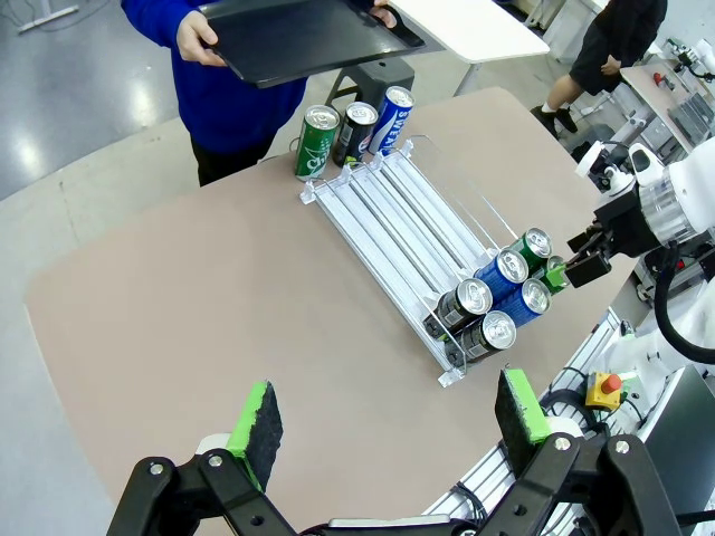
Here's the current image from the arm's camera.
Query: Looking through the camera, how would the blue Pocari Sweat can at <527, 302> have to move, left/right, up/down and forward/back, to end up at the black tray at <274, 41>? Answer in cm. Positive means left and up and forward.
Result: 36, 41, 6
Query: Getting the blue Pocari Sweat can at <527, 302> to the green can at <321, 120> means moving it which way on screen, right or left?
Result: left
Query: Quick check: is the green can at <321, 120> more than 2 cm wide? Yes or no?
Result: Yes.
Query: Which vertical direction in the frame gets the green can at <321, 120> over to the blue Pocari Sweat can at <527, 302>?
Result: down
